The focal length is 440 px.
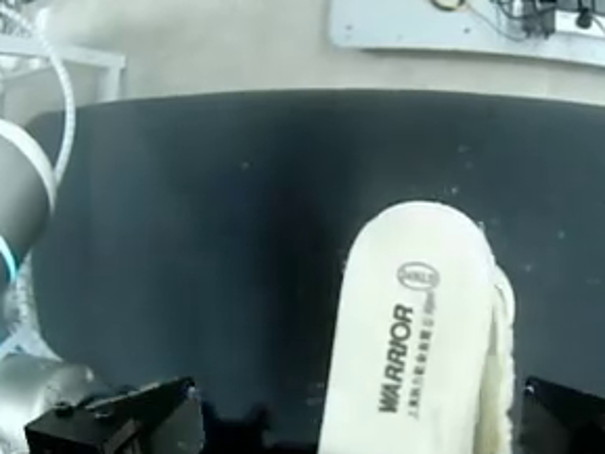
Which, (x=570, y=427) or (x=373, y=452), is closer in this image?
(x=570, y=427)

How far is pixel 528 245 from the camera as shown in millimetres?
292

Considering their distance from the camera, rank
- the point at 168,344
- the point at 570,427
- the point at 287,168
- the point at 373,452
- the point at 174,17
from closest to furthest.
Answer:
the point at 570,427 < the point at 373,452 < the point at 287,168 < the point at 168,344 < the point at 174,17

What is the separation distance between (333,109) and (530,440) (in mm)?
293

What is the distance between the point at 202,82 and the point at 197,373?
1.023 m

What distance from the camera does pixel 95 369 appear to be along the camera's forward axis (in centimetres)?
52.5

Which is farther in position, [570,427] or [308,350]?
[308,350]

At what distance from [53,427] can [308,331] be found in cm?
32.0

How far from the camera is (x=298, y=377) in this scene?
39.1cm

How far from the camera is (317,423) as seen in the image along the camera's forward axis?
1.284 ft

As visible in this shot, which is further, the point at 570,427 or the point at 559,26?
the point at 559,26

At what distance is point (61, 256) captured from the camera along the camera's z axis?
1.702 feet

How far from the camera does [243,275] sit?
397mm

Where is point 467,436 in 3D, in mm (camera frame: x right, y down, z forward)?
(73, 95, 174)

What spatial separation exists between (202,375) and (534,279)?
1.102 ft

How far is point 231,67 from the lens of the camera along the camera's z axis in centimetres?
121.0

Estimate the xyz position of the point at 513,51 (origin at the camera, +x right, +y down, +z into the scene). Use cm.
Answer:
(44.6, -38.6, 82.6)

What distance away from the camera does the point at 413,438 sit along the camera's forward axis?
0.182 meters

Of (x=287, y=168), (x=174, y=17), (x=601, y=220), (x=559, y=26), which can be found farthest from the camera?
(x=174, y=17)

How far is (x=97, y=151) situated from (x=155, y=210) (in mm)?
115

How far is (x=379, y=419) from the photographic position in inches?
7.36

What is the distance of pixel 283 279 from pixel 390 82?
2.582 ft

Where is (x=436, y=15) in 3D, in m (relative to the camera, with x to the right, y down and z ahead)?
(0.289, -0.479, 0.883)
